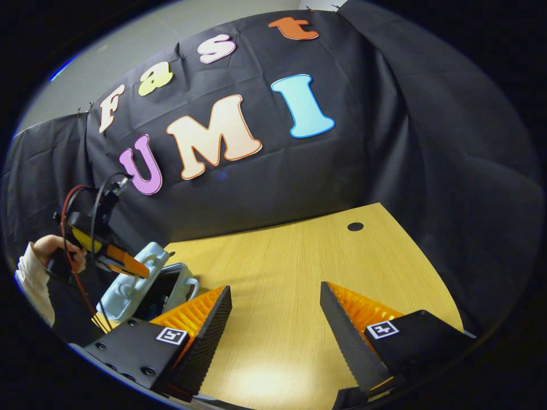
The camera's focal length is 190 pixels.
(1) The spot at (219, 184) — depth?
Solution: 73cm
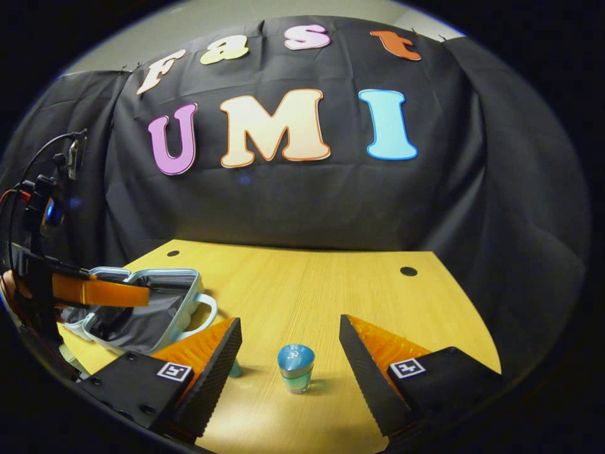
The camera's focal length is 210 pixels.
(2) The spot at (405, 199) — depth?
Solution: 62cm
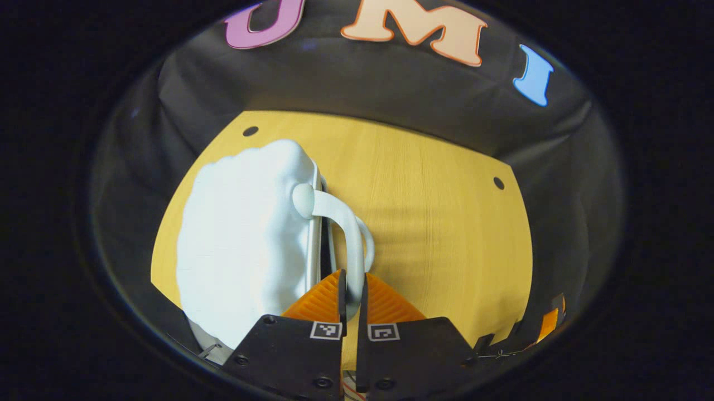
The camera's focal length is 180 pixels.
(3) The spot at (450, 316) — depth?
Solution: 27cm
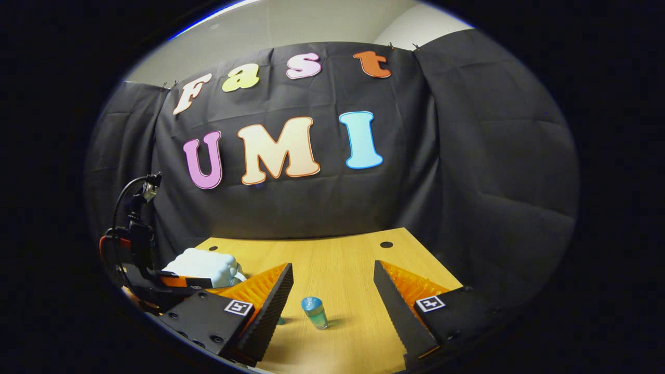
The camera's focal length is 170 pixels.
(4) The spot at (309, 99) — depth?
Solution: 71cm
